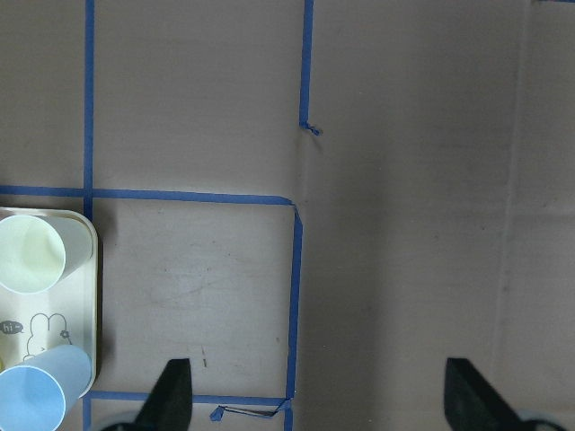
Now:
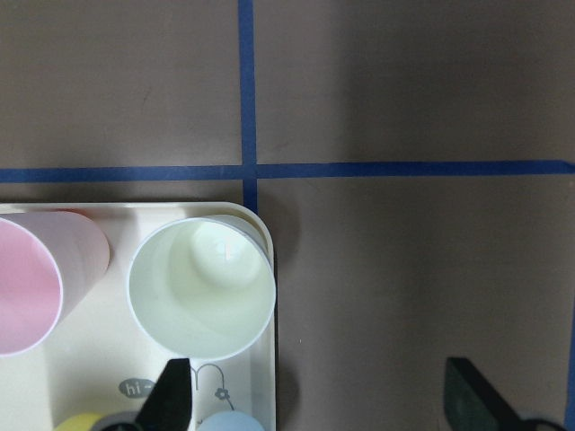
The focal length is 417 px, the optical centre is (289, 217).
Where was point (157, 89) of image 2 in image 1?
[33, 139]
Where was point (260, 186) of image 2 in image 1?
[94, 202]
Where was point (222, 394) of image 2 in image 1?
[64, 334]
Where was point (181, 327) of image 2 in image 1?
[23, 280]
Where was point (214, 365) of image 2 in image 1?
[61, 315]
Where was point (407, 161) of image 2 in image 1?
[185, 191]
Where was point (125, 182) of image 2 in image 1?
[10, 195]
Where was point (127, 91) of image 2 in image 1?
[15, 139]
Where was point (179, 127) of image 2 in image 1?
[45, 162]
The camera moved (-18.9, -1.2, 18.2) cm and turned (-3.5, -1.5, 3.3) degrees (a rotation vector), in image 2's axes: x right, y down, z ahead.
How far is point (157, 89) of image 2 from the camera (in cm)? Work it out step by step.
Match in image 1: (33, 139)
Lens distortion: small
Without the rotation = (33, 139) rotated by (3.5, 1.5, -3.3) degrees = (40, 128)
Disparity in x = 40 - 157 = -117 px
Pixels from centre = 40 - 289 = -249 px
Depth = (focal length * move right - pixels from centre * move ahead) / disparity = (417 * (-18.9) - (-249) * 18.2) / (-117) = (-7881.3 - (-4531.8)) / (-117) = -3349.5 / (-117) = 28.6 cm
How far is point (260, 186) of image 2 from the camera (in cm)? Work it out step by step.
Match in image 1: (94, 202)
Lens distortion: small
Without the rotation = (94, 202) rotated by (3.5, 1.5, -3.3) degrees = (105, 188)
Disparity in x = 105 - 260 = -155 px
Pixels from centre = 105 - 289 = -184 px
Depth = (focal length * move right - pixels from centre * move ahead) / disparity = (417 * (-18.9) - (-184) * 18.2) / (-155) = (-7881.3 - (-3348.8)) / (-155) = -4532.5 / (-155) = 29.2 cm
